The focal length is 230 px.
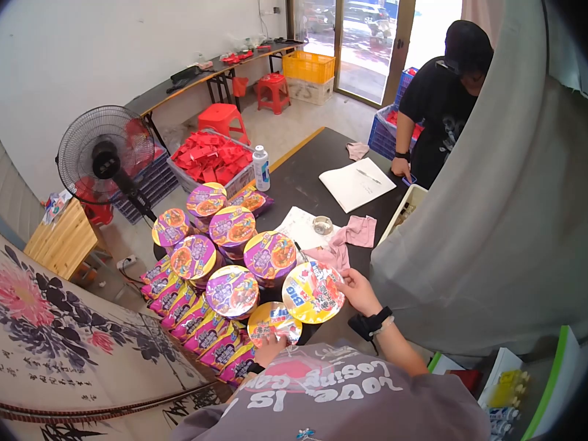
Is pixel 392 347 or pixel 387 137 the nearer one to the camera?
pixel 392 347

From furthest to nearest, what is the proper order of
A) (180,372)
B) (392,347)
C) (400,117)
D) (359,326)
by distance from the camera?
(400,117) > (180,372) > (359,326) > (392,347)

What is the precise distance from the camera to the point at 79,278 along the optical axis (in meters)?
1.045

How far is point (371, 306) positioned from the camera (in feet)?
1.400

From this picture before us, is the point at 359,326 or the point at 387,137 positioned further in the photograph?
the point at 387,137

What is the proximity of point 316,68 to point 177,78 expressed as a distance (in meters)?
1.600

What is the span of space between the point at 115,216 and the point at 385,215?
2158mm

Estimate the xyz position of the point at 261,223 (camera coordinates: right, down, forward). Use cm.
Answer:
(-12.0, 1.3, 84.3)

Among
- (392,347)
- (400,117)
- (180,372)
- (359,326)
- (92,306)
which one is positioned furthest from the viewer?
(400,117)

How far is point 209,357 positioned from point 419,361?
1.727ft

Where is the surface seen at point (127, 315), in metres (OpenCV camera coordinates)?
(-0.708, 0.421, 0.712)

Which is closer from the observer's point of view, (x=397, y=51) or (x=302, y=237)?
(x=302, y=237)

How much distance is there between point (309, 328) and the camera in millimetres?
647

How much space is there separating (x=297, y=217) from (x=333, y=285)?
0.399 meters

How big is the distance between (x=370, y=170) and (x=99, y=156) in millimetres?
1181

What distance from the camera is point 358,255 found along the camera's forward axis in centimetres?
80.4

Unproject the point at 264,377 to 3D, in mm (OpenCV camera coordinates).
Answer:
(-39, 233, 272)

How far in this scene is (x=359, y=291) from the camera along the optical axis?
45.5 cm

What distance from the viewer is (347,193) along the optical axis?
91.9 cm

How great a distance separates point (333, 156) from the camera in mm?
1037

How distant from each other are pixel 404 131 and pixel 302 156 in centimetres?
50.2

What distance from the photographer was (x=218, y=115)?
5.492 feet

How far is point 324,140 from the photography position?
3.614 feet
